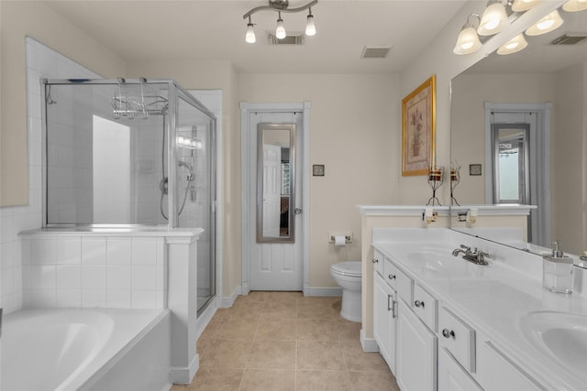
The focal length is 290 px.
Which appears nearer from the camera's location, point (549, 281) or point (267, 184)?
point (549, 281)

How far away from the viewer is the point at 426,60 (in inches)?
105

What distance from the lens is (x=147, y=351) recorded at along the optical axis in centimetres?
160

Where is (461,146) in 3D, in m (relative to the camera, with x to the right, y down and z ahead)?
(1.14, -0.33, 2.00)

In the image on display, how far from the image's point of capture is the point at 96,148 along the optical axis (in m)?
2.11

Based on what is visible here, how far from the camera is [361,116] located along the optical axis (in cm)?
338

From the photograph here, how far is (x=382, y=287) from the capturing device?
1.97m

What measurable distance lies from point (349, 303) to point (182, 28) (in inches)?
111

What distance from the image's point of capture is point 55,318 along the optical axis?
1713 millimetres

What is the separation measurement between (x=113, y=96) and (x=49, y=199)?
32.9 inches

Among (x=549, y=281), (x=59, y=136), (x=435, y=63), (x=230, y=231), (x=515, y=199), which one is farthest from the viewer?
(x=230, y=231)

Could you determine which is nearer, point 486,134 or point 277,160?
point 486,134

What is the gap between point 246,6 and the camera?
2.14m

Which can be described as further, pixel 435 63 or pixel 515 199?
pixel 435 63

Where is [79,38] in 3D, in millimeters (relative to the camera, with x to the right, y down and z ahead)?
(-1740, -1275, 2395)

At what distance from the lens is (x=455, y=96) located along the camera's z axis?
81.4 inches

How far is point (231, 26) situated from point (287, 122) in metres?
1.26

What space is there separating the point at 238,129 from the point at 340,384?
2.60 meters

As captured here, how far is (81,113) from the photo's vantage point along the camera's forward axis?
6.95 ft

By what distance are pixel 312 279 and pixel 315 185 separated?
109cm

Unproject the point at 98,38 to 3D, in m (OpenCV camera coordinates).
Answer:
(-1.71, -1.38, 2.59)

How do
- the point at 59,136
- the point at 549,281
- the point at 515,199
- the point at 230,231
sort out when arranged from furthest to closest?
the point at 230,231 → the point at 59,136 → the point at 515,199 → the point at 549,281

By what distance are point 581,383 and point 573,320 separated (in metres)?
0.42
